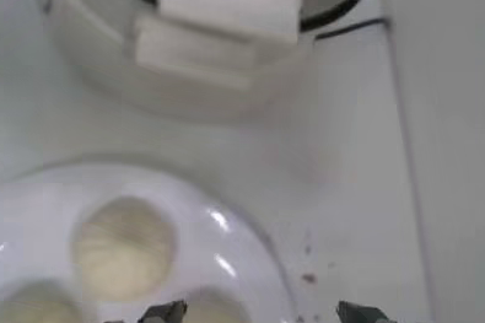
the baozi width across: 8.6 centimetres
